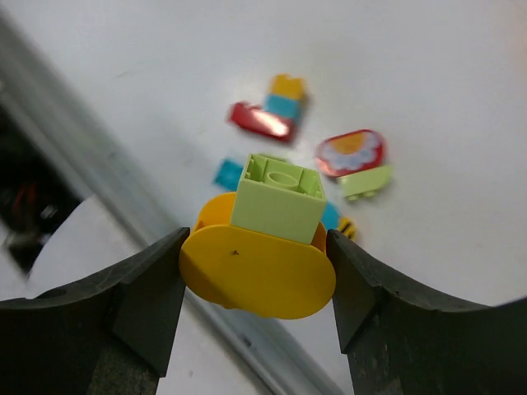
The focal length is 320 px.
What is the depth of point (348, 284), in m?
0.106
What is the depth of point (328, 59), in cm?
33.3
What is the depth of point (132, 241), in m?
0.379
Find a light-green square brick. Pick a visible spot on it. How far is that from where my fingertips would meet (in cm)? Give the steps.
Where the fingertips would meet: at (257, 236), depth ≈ 14.9 cm
Light-green square brick: at (279, 198), depth ≈ 11.1 cm
Forward = object depth - fingertip depth = 11.1 - 14.9 = -3.8 cm
Right of the fingertips ≈ 0.9 cm
Down from the fingertips ≈ -1.8 cm
Straight-line distance = √(forward² + right² + down²) = √((-3.8)² + 0.9² + (-1.8)²) = 4.3 cm
